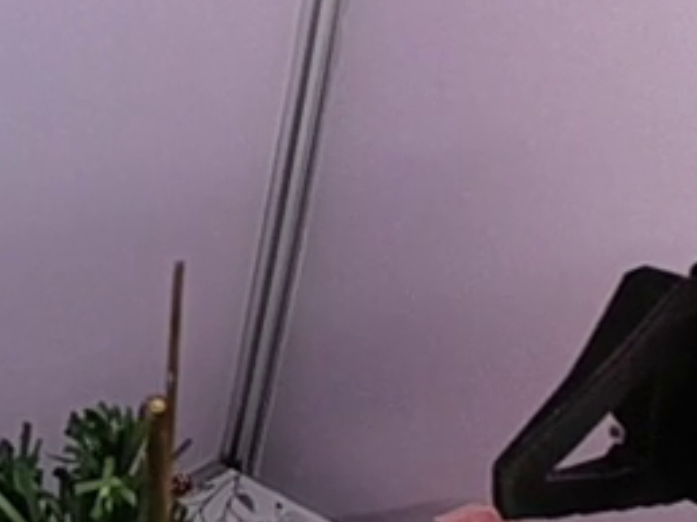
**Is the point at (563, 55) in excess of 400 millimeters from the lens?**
Yes

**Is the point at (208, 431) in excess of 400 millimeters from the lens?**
Yes

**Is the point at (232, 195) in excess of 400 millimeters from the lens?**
Yes

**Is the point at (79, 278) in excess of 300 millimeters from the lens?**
Yes

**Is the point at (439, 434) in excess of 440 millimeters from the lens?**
Yes

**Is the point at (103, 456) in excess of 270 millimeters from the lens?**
No

